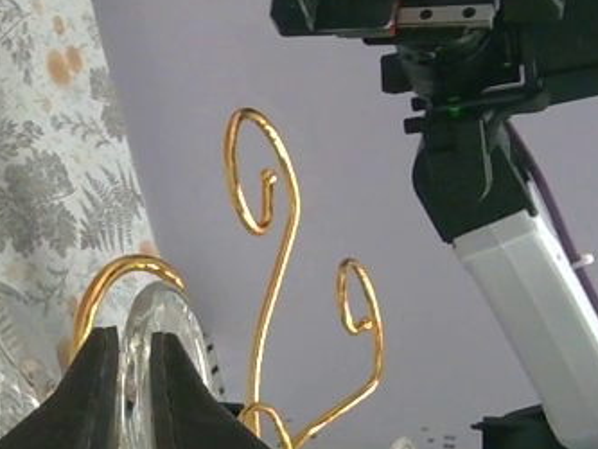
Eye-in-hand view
<question>Where along the depth axis is the surface at (315, 387), counting from the camera in millimetres? Just the number.</question>
<answer>979</answer>
<question>closest to cam between the surface at (33, 268) and the surface at (103, 54)?</question>
<answer>surface at (33, 268)</answer>
<question>what is distance of the surface at (469, 87) to the camera
Give it in millimetres. Just the number.</question>
<answer>485</answer>
<question>how far is it the surface at (469, 87) to the surface at (579, 13)
Give it in millimetres. Just the number.</question>
<answer>67</answer>
<question>Where along the depth axis is the surface at (431, 399), counting from the camera in millimetres? Just the number.</question>
<answer>945</answer>
<question>Looking at this photo, what's the depth of the surface at (316, 180) in millimetres? Just the number.</question>
<answer>938</answer>
<question>Can you measure the surface at (316, 180) to the surface at (431, 399) in millimetres? Just the number.</question>
<answer>290</answer>
<question>Kindly provide the distance between the surface at (33, 268) and the surface at (103, 54). Give it in millimetres. Just the number.</question>
<answer>321</answer>
